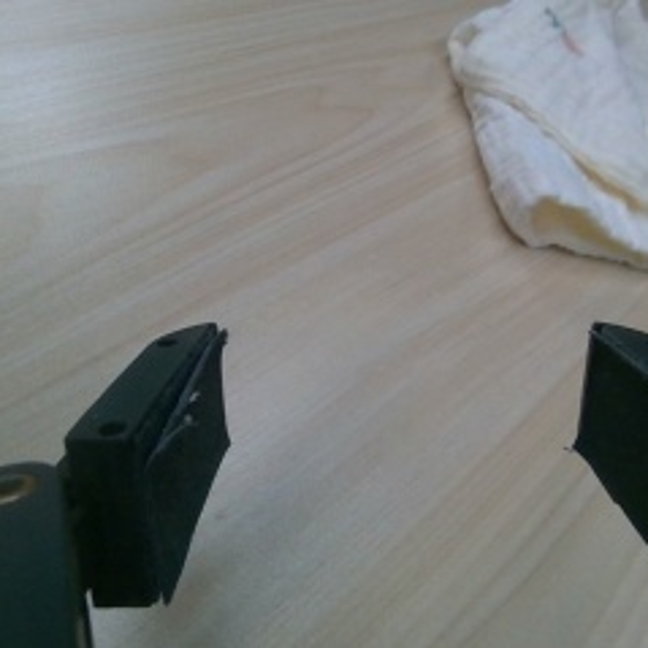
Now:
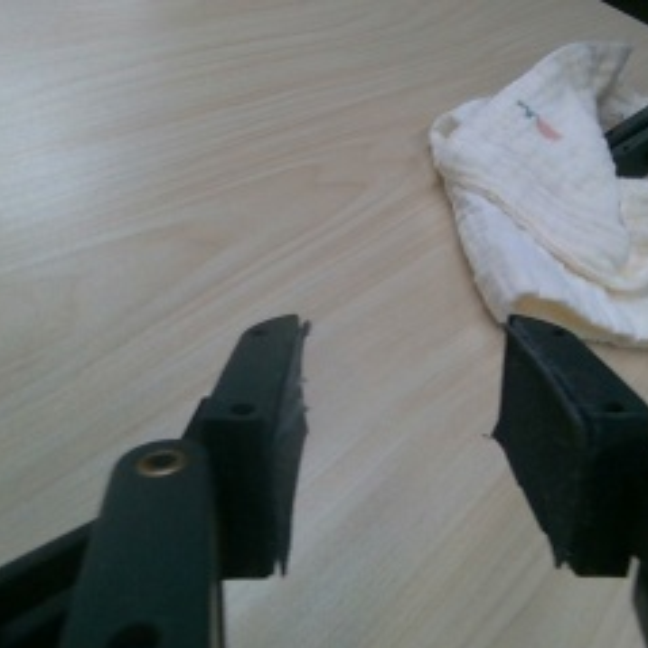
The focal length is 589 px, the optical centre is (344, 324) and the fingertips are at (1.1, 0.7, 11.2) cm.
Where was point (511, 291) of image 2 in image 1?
[530, 194]
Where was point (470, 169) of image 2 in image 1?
[495, 74]
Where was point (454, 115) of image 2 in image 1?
[475, 22]
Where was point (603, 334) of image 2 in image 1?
[621, 251]
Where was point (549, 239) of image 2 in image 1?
[575, 146]
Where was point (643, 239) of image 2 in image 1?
out of view
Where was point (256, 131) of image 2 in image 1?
[256, 43]
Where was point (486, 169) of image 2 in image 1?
[512, 74]
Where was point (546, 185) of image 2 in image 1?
[573, 97]
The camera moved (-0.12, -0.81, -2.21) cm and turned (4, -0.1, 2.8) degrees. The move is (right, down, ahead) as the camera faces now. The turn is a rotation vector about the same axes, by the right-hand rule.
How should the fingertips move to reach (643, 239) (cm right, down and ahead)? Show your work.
In image 1: out of view, so can't triangulate
Depth by eye ≈ 26.5 cm
Right of the camera = (x − centre x) × depth ÷ focal length = (643 − 344) × 26.5 ÷ 589 = 13.5 cm
Down from the camera = (y − centre y) × depth ÷ focal length = (239 − 324) × 26.5 ÷ 589 = -3.8 cm
From the fingertips = (right, down, depth) − fingertips = (13.5, -3.8, 26.5) − (1.1, 0.7, 11.2) = (12.4, -4.5, 15.3) cm
If I closed now, would that point be between the fingertips? no
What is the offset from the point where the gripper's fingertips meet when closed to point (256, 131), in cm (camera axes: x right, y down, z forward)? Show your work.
In image 1: (256, 43)
Lens distortion: small
With the camera's turn undone = (256, 43) rotated by (-4, 0.1, -2.8) degrees = (247, 96)
Parallax in y = 96 − 131 = -35 px
Pixels from centre = 96 − 324 = -228 px
Depth = (focal length × move down − pixels from centre × move ahead) ÷ parallax = (589 × (-0.81) − (-228) × (-2.21)) ÷ (-35) = (-477.09 − 503.88) ÷ (-35) = -980.97 ÷ (-35) = 28.0 cm
Right of the camera = (x − centre x) × depth ÷ focal length = (256 − 344) × 28.0 ÷ 589 = -4.2 cm
Down from the camera = (y − centre y) × depth ÷ focal length = (131 − 324) × 28.0 ÷ 589 = -9.2 cm
From the fingertips = (right, down, depth) − fingertips = (-4.2, -9.2, 28.0) − (1.1, 0.7, 11.2) = (-5.3, -9.9, 16.8) cm
If I closed now, would that point be between the fingertips? no
